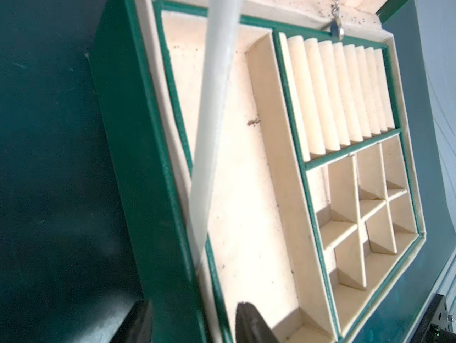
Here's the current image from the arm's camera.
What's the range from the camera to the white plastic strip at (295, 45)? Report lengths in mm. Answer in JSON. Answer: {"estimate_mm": 124}
